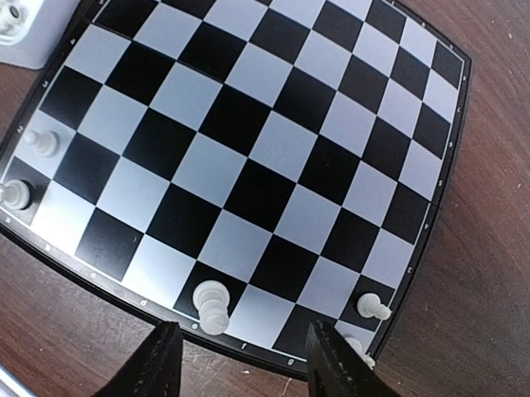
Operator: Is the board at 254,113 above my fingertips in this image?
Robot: Yes.
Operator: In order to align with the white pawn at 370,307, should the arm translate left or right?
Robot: Right, as far as I can tell.
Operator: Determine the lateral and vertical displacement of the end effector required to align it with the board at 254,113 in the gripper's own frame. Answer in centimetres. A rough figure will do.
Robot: Go 1cm right and 4cm up.
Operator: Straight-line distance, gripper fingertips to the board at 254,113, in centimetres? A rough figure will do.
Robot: Close to 12cm.
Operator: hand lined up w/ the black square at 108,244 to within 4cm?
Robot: No.
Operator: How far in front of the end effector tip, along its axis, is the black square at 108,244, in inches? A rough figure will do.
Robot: 3in or so.
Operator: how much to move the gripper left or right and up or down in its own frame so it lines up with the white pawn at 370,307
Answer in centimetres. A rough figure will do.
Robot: Move 8cm right and 6cm down.
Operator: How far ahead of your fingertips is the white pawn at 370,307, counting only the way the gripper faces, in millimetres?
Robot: Still 61mm.
